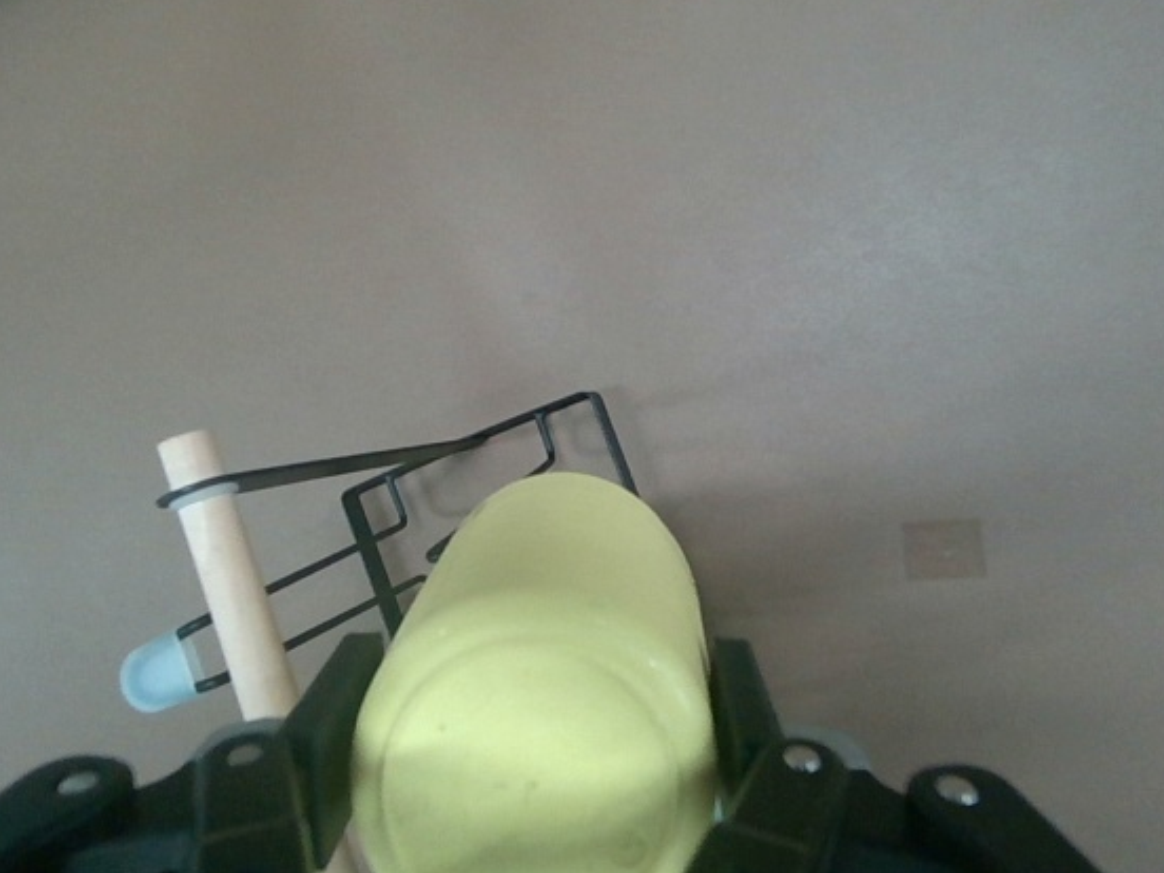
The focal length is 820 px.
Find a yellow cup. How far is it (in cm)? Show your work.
Position in the image: (532, 745)
Edges: (376, 677), (705, 677)
Apparent size = 705 - 376 = 329 px
Actual size ≈ 5.2 cm
Depth = focal length · actual size / apparent size = 820 · 5.2 / 329 = 13.0 cm
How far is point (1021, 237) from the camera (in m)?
0.314
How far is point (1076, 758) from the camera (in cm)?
30.6
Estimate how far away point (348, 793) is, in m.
0.132
